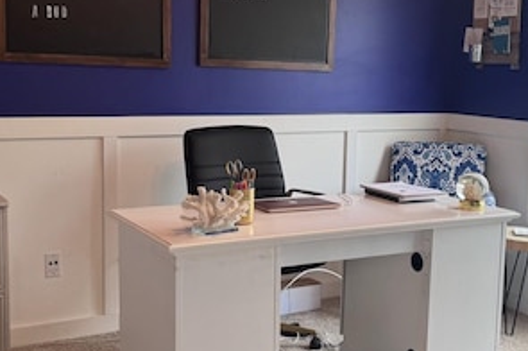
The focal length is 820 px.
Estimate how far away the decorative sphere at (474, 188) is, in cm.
316.4
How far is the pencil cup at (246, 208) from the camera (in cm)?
273.8
